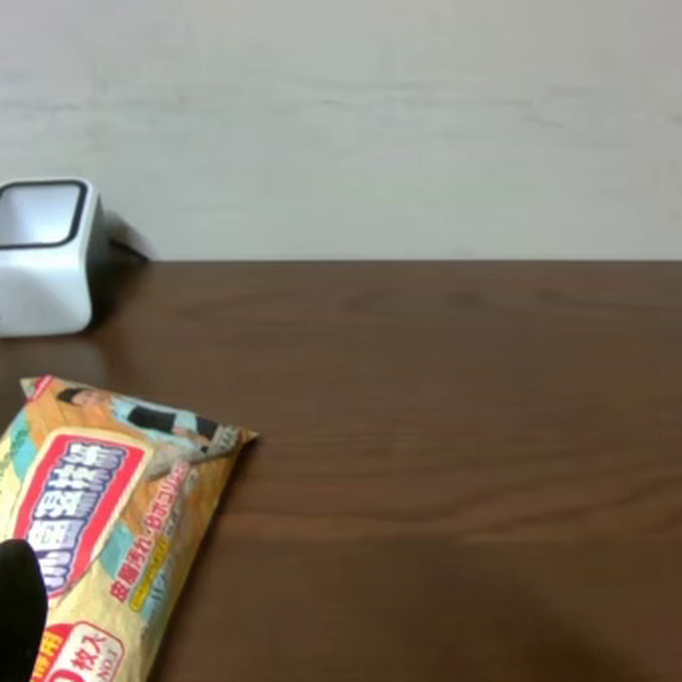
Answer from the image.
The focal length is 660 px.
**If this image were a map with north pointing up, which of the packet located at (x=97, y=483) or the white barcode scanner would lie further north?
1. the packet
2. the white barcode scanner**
2

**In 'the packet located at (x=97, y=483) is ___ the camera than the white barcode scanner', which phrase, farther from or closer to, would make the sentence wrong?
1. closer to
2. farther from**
2

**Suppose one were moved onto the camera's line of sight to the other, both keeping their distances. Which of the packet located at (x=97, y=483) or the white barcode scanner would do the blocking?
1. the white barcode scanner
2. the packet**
2

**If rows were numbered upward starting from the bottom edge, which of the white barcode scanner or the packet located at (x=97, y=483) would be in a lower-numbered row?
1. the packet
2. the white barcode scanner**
1

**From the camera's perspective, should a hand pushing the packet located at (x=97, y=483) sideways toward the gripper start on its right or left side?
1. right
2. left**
2

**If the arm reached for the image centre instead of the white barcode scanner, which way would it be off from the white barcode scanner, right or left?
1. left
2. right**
2

